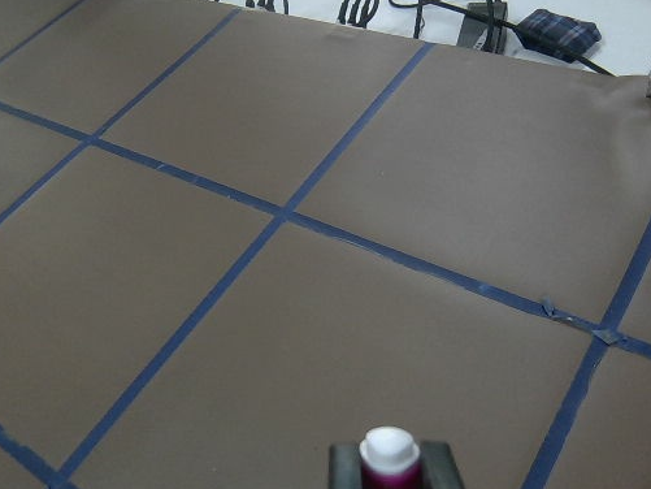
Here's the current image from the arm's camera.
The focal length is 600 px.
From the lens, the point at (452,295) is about 39.3 cm away.
